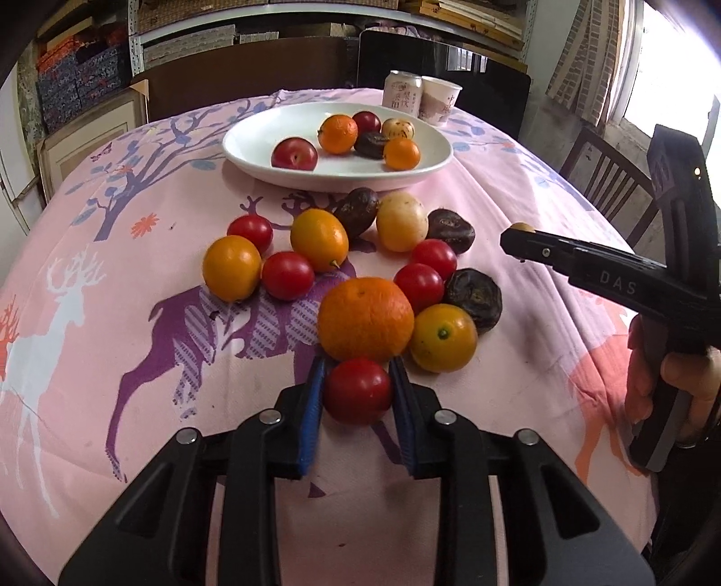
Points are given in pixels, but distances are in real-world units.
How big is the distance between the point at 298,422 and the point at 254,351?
7.7 centimetres

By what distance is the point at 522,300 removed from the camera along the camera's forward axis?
0.182 meters

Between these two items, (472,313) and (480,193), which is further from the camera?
(480,193)

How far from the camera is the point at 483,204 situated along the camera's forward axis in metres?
0.256

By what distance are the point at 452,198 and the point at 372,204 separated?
0.122 metres

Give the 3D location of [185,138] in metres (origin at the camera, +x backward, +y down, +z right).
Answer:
(-0.322, -0.249, -0.267)

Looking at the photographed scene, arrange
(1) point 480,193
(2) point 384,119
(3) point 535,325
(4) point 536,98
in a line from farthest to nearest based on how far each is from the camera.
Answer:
(4) point 536,98
(2) point 384,119
(1) point 480,193
(3) point 535,325

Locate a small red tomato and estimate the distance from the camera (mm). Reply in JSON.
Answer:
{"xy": [357, 390], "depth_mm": 102}

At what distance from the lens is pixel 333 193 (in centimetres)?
23.6

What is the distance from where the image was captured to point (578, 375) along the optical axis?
0.145 metres

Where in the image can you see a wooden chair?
[609,185]

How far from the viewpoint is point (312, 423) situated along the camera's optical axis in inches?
3.28

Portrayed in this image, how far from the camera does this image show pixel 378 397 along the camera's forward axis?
4.05 inches

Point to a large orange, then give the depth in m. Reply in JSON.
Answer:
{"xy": [365, 319], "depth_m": 0.119}

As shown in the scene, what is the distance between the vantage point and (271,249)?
18.8cm

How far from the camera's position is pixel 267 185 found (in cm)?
23.7

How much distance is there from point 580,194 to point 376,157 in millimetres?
339

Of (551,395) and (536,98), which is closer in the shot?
(551,395)

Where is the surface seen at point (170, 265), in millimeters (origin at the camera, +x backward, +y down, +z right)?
(-172, -23, -138)

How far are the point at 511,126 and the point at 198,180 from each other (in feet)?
5.166
